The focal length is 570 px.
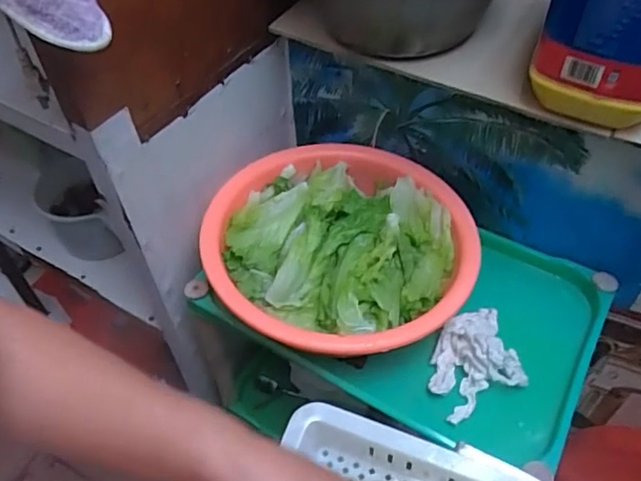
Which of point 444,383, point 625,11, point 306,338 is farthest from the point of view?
point 444,383

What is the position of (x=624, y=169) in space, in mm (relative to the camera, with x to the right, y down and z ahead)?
(333, -78, 620)

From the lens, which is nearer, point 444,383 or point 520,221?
point 444,383

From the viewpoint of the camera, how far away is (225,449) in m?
0.314

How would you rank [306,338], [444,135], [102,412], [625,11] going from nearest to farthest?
[102,412] → [625,11] → [306,338] → [444,135]

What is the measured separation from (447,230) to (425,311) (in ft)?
0.445

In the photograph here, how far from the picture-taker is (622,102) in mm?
529

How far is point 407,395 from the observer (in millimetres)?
660

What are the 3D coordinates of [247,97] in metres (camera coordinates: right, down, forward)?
(-0.097, -0.190, 0.751)

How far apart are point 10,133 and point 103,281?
0.385 meters

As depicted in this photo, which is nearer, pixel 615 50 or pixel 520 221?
pixel 615 50

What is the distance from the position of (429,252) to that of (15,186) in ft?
2.574

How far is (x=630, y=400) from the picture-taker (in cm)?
90.2

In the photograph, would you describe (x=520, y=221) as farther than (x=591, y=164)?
Yes

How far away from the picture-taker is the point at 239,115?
75.2 cm

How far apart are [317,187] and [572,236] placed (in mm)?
336

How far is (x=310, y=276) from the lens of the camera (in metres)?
0.671

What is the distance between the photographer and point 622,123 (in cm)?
54.8

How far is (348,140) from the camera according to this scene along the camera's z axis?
0.815 meters

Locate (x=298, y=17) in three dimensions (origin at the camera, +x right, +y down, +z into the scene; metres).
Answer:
(-0.027, -0.271, 0.688)

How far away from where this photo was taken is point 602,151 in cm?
61.5

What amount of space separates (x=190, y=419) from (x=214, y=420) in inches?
0.54

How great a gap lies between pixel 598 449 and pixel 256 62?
0.697 metres
